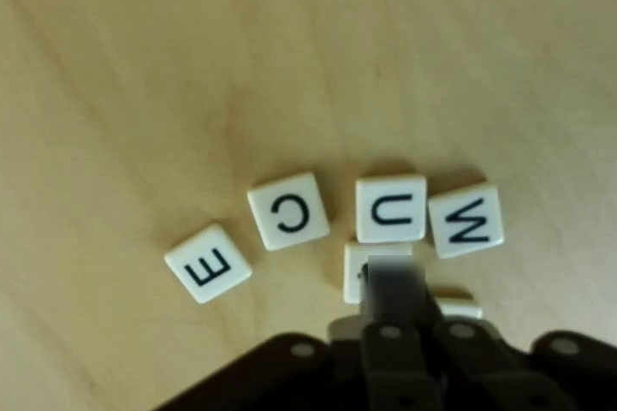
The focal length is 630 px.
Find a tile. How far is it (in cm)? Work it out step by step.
Location: (286, 201)
Opposite edges: (255, 222), (322, 202)
Size in the image = √((322 − 255)² + (222 − 202)²) = 70 px
Physical size ≈ 1.9 cm
Depth = focal length × physical size ÷ size in the image = 630 × 1.9 ÷ 70 = 17.1 cm
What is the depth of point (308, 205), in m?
0.169
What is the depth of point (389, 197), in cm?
16.9
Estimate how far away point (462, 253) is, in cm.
18.0
